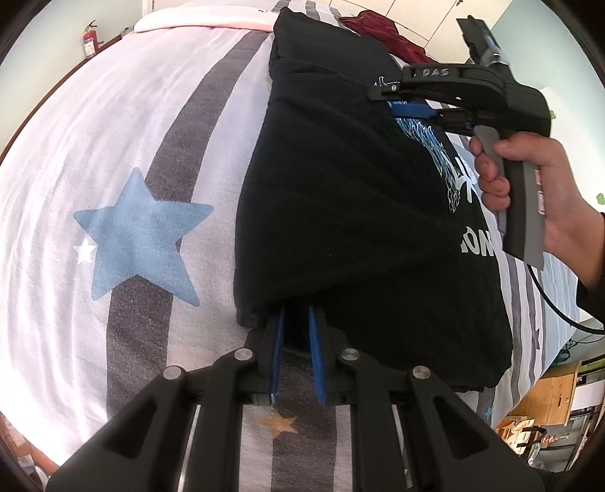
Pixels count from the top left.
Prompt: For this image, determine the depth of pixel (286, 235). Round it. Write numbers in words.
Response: thirteen centimetres

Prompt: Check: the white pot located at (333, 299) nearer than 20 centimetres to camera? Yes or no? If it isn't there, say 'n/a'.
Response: n/a

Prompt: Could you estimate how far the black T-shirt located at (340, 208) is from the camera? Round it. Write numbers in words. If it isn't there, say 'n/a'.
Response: fourteen centimetres

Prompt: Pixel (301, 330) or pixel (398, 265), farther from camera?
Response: pixel (398, 265)

